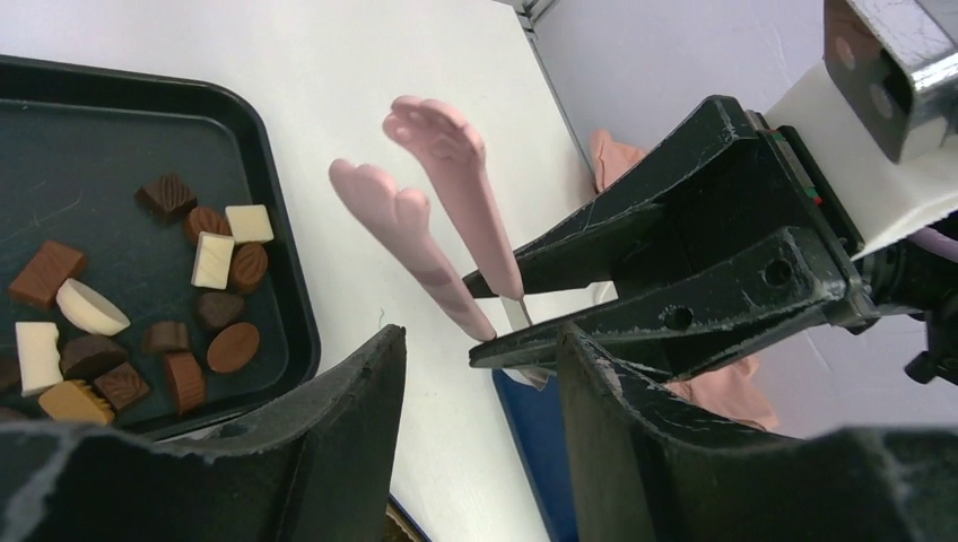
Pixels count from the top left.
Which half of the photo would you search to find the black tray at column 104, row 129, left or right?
left
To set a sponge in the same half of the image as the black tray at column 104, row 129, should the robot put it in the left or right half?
left
